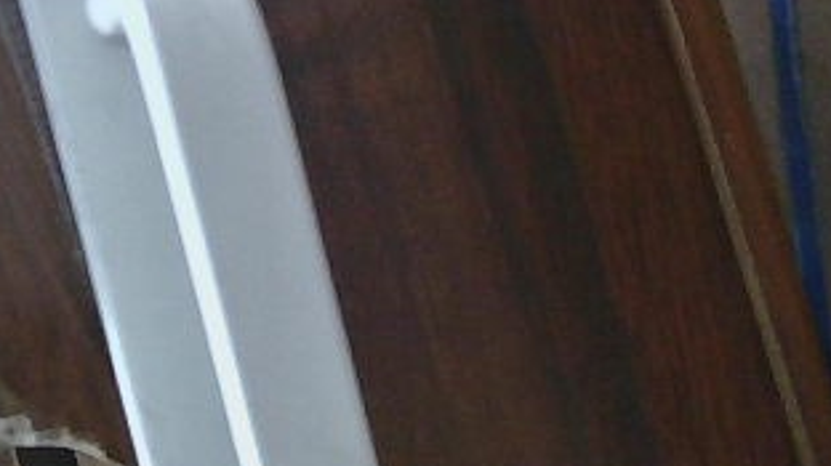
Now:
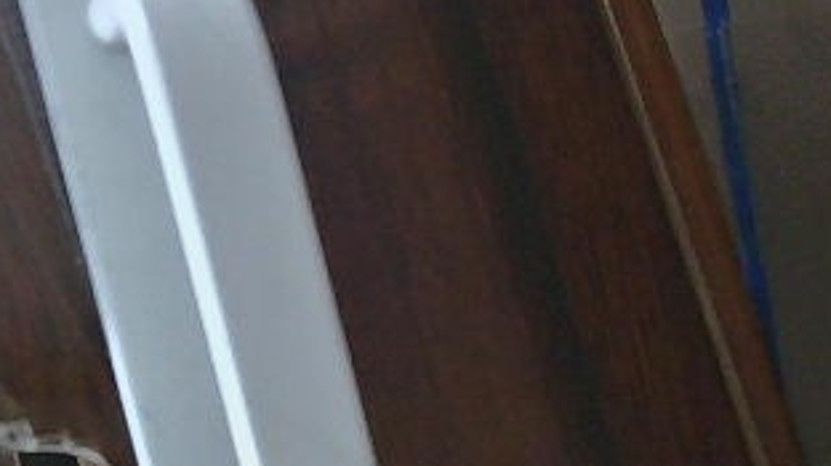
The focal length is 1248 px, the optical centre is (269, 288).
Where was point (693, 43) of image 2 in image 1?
[751, 5]
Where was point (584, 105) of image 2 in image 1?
[631, 70]
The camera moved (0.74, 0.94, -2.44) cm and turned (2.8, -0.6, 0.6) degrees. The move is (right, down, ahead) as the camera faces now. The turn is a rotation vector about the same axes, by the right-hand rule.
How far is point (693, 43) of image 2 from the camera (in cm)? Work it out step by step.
Same point in image 1: (751, 5)
Lens distortion: small
Corrected for the turn = (751, 5) rotated by (-2.8, 0.6, -0.6) degrees = (759, 62)
Disparity in x = 759 − 693 = 66 px
Pixels from centre = 759 − 269 = 490 px
Depth = (focal length × move right − pixels from centre × move ahead) / disparity = (1248 × 0.74 − 490 × (-2.44)) / 66 = (923.52 − (-1195.6)) / 66 = 2119.12 / 66 = 32.1 cm
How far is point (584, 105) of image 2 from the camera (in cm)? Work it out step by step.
Same point in image 1: (631, 70)
Lens distortion: small
Corrected for the turn = (631, 70) rotated by (-2.8, 0.6, -0.6) degrees = (641, 128)
Disparity in x = 641 − 584 = 57 px
Pixels from centre = 641 − 269 = 372 px
Depth = (focal length × move right − pixels from centre × move ahead) / disparity = (1248 × 0.74 − 372 × (-2.44)) / 57 = (923.52 − (-907.68)) / 57 = 1831.2 / 57 = 32.1 cm
